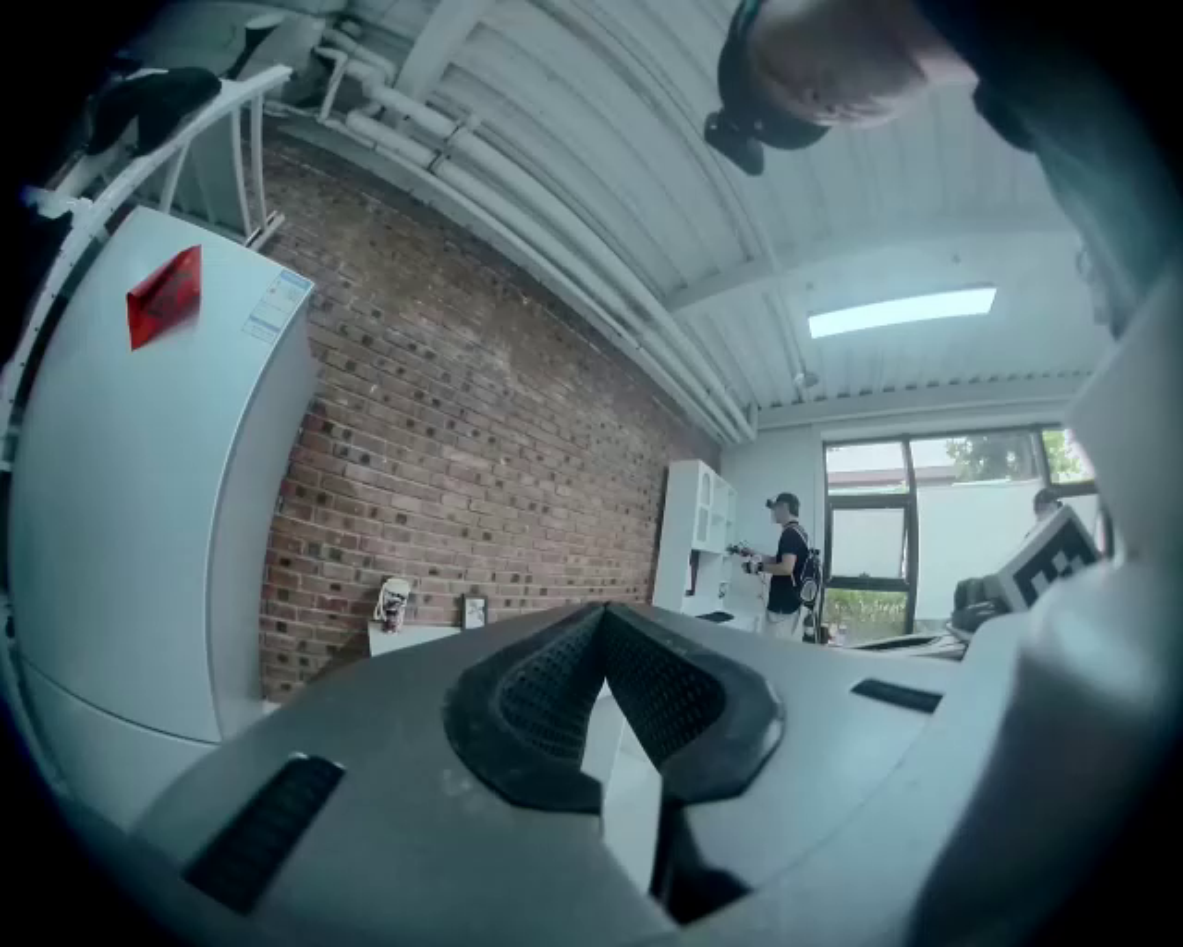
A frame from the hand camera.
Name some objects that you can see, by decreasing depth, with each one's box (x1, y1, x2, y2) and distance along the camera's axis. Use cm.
- white cabinet: [652, 461, 736, 616]; 187.1 cm
- small picture frame: [462, 596, 488, 631]; 101.4 cm
- white skull figurine: [373, 577, 410, 633]; 72.7 cm

